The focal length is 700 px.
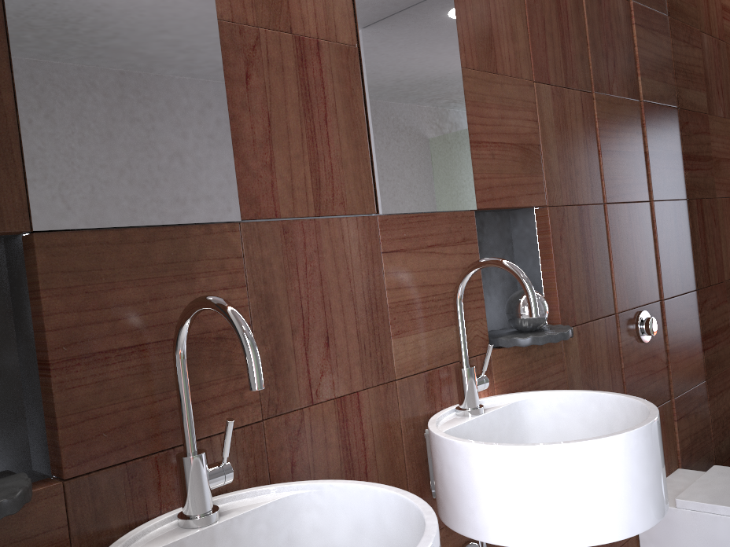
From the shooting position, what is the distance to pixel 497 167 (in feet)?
5.34

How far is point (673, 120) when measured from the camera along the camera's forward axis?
238 centimetres

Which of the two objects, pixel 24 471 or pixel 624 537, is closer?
pixel 24 471

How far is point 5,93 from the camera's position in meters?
0.87

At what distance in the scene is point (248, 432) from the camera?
1.09m

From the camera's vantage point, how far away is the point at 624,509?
1.10 m

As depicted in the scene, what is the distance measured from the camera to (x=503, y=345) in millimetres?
1580

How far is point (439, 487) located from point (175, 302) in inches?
23.1

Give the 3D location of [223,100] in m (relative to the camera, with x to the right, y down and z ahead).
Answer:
(-0.22, -0.27, 1.09)

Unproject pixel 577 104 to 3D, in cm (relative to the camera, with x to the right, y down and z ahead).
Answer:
(59, -46, 192)

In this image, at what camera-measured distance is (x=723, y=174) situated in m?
2.34

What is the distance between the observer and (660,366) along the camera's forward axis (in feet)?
7.17

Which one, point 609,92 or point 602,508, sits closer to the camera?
point 602,508

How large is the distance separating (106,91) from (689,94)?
2.08m

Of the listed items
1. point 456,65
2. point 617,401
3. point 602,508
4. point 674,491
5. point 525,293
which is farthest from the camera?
point 674,491

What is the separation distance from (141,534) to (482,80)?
1.19m

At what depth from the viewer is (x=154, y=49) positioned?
1.01 m

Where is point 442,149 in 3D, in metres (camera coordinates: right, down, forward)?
(0.16, -0.26, 1.47)

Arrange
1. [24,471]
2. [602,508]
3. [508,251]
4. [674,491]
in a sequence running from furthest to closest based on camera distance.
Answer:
[674,491]
[508,251]
[602,508]
[24,471]

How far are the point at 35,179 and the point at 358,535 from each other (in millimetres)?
657

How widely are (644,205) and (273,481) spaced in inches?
62.0

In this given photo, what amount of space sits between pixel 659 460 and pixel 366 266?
1.98 feet

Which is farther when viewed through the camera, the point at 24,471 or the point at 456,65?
the point at 456,65
